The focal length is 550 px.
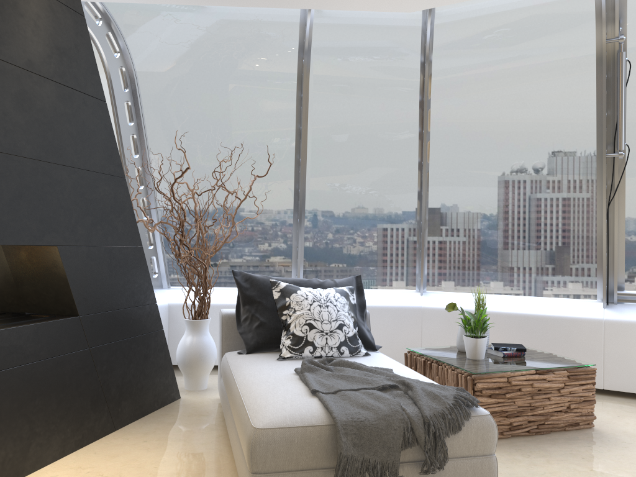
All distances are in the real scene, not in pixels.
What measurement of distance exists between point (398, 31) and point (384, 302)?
8.17 ft

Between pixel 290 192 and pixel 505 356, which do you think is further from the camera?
pixel 290 192

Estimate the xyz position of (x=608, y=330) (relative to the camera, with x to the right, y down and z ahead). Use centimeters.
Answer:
(237, 75, 449)

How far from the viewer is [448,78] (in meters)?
5.09

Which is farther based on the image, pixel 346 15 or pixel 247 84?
pixel 247 84

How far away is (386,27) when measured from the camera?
191 inches

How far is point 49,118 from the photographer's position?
289 centimetres

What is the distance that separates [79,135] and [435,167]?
3.38 metres

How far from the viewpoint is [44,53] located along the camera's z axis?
2849 mm

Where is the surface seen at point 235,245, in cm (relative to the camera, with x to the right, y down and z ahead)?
(-83, 7, 556)

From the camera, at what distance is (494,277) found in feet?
17.7

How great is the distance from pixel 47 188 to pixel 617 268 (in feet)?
14.2

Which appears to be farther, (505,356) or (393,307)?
(393,307)

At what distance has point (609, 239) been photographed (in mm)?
4781

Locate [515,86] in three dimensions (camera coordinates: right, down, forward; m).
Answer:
(1.74, -1.34, 4.85)

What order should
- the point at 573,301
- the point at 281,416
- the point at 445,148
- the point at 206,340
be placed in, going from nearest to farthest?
the point at 281,416 → the point at 206,340 → the point at 573,301 → the point at 445,148

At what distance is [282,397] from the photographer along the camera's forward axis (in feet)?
8.65

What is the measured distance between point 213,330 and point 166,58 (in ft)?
8.33

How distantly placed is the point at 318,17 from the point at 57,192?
2810mm

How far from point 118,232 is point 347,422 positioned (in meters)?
1.96

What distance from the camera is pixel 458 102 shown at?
16.8 feet

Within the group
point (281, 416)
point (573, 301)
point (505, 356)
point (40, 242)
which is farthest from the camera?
point (573, 301)

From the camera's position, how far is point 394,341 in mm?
5234
